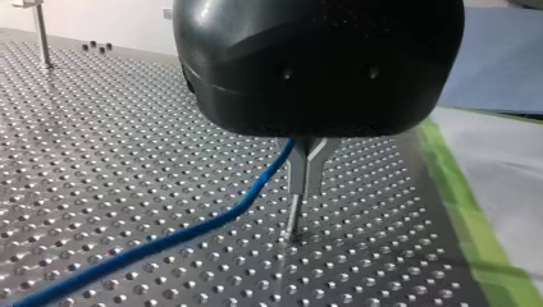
Q1. For the surface at (368, 192) and the surface at (176, 218), how much farther from the camera is the first, in cm?
A1. 7.3 cm

Q2. Please determine whether the surface at (86, 204) is closer to the camera than the surface at (492, 64). (yes/no)
A2. yes

Q3. Hey, which is nearer the camera, the surface at (178, 85) or the surface at (62, 165)?
A3. the surface at (62, 165)

